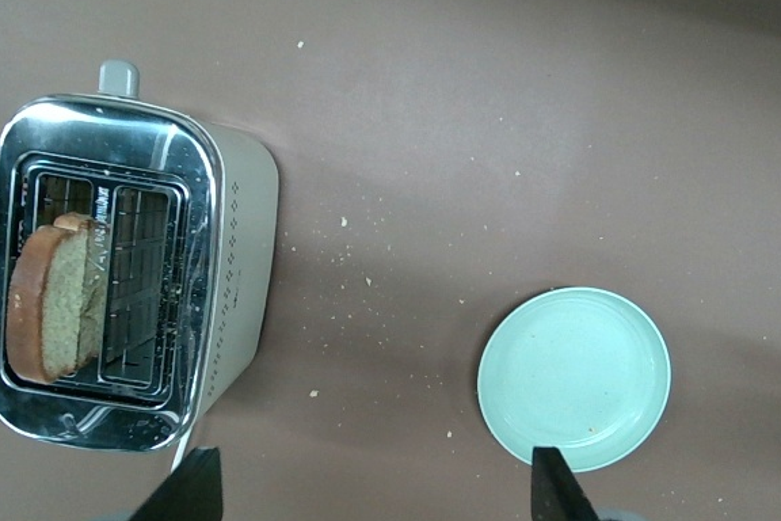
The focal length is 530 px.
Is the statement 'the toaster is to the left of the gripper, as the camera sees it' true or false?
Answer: true
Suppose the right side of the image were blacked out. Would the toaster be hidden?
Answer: no
